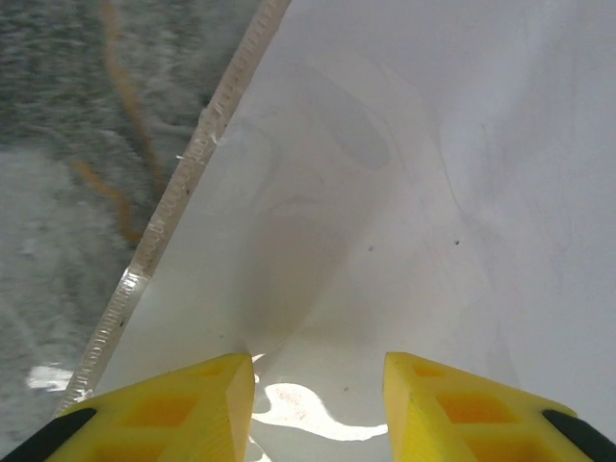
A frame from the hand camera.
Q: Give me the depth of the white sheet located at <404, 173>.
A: About 10.3 cm from the camera.
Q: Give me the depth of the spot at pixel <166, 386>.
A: About 7.2 cm from the camera.
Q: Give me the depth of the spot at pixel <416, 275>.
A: About 11.2 cm from the camera.
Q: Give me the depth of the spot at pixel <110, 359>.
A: About 8.5 cm from the camera.
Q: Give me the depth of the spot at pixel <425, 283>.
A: About 11.4 cm from the camera.
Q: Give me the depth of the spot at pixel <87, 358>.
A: About 8.2 cm from the camera.
